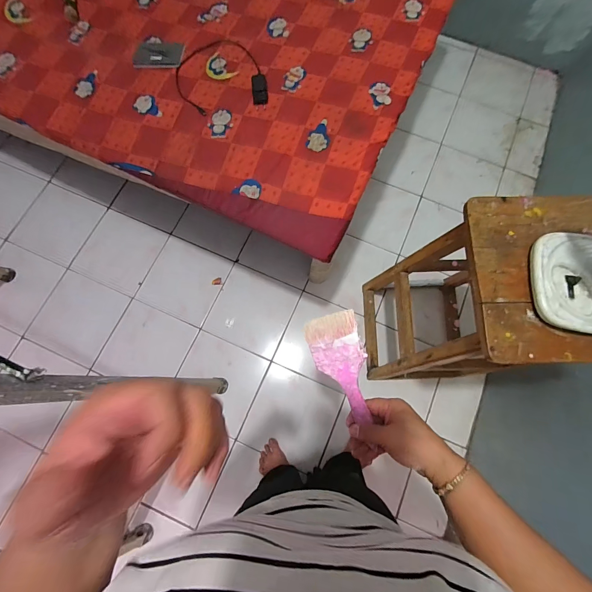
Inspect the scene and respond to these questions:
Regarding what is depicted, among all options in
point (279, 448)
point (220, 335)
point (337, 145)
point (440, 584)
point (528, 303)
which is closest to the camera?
point (440, 584)

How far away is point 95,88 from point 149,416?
908 millimetres

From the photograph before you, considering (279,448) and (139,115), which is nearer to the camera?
(139,115)

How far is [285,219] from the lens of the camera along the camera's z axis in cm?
69.6

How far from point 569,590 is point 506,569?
4.6cm

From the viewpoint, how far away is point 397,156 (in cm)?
131.3

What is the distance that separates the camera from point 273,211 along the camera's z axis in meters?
0.692

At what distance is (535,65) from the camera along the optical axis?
4.621ft

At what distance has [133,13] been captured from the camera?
810 mm

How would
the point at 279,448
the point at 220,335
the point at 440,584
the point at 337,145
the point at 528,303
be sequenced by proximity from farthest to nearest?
the point at 220,335, the point at 279,448, the point at 337,145, the point at 528,303, the point at 440,584

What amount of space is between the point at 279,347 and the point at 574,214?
2.892 ft

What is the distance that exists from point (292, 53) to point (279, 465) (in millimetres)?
1168

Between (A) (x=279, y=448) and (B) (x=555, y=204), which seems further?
(A) (x=279, y=448)

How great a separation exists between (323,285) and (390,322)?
0.944 feet

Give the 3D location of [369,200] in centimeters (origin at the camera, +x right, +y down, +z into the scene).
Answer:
(30.3, -39.4, 129.3)

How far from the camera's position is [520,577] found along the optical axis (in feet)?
0.897

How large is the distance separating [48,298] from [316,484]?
1155 mm

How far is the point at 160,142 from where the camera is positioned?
0.720 metres

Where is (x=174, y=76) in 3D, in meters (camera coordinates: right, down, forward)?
(-0.290, -0.524, 0.752)

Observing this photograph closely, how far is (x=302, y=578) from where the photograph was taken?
0.215m

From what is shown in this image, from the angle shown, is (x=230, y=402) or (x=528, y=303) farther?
(x=230, y=402)

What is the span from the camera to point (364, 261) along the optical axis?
1.202 m

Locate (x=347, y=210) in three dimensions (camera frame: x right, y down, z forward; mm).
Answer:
(111, -186, 683)
